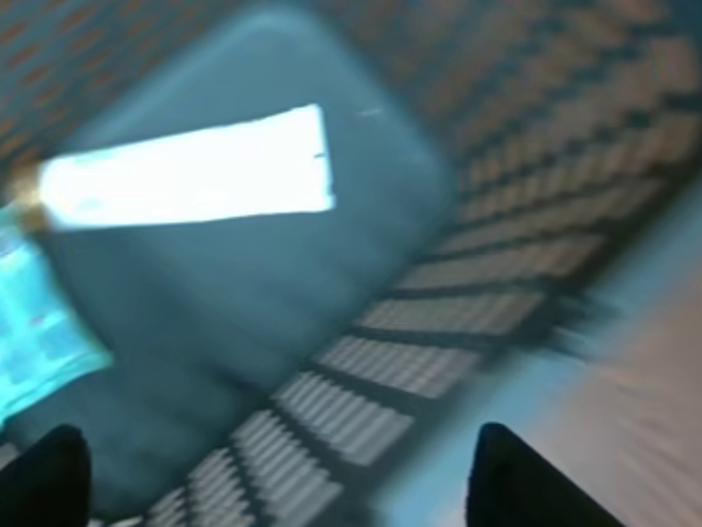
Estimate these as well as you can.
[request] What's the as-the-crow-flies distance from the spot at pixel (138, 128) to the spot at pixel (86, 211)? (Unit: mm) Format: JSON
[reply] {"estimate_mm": 73}
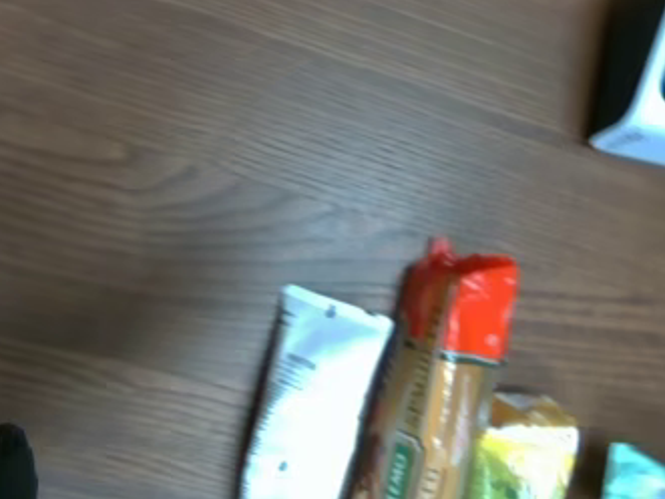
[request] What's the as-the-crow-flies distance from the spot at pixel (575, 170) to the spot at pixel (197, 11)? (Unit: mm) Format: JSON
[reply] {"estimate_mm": 271}
